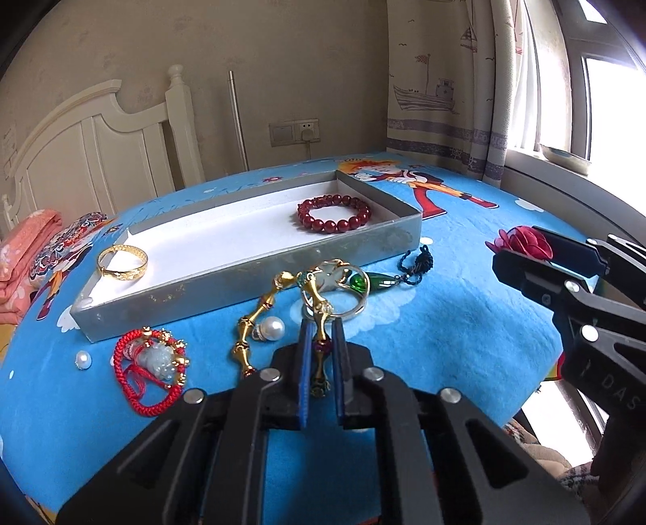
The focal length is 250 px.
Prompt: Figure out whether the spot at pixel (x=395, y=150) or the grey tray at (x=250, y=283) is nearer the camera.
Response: grey tray at (x=250, y=283)

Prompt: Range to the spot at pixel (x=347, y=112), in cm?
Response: 76.4

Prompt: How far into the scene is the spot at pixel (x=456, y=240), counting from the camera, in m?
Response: 0.206

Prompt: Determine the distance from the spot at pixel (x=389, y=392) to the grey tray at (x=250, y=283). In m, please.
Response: 0.115

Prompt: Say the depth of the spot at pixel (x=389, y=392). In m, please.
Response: 0.066

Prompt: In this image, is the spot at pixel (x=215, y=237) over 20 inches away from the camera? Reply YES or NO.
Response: NO

